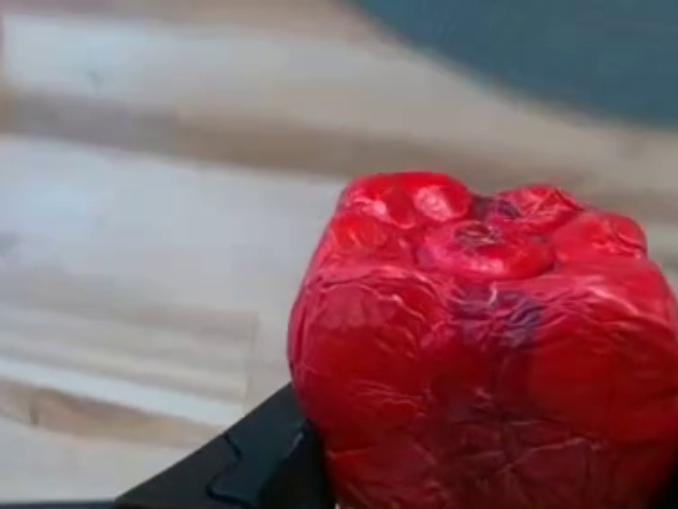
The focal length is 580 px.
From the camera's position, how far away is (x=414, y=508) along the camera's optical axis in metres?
0.078

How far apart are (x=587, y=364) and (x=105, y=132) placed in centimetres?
19.8

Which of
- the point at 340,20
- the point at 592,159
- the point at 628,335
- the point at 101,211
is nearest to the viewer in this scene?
the point at 628,335

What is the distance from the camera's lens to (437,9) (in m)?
0.181

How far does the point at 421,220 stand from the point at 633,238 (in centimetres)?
3.3

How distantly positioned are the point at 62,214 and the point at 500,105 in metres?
0.160

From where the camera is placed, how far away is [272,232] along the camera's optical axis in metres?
0.199

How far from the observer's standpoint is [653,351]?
2.58 inches

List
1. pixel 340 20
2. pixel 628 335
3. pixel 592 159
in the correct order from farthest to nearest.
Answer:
pixel 340 20, pixel 592 159, pixel 628 335

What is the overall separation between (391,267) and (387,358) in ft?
0.039

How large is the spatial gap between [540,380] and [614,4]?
14.4 cm

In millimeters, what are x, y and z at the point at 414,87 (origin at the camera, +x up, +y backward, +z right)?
(53, -185, 24)

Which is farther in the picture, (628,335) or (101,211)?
(101,211)

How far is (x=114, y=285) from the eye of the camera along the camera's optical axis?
0.218m

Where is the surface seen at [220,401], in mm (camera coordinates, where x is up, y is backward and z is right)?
(-51, -205, -40)

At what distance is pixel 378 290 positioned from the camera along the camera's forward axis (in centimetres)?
7.2

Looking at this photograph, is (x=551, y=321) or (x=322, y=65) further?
(x=322, y=65)

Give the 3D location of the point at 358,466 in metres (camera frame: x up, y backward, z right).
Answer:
(-0.029, -0.077, 0.003)

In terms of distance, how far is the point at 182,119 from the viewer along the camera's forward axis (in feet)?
0.689

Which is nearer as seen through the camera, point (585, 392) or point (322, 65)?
point (585, 392)

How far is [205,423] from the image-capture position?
206 mm

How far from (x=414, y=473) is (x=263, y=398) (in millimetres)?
130

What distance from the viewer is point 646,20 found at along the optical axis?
0.532 feet
